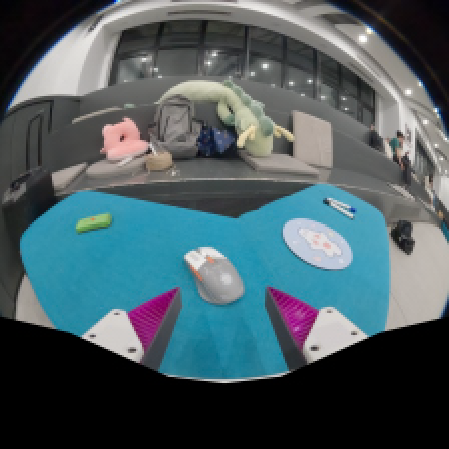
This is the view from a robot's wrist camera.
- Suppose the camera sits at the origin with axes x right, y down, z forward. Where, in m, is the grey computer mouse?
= (-0.011, 0.081, 0.247)
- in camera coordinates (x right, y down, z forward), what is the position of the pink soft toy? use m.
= (-0.676, -0.550, 0.928)
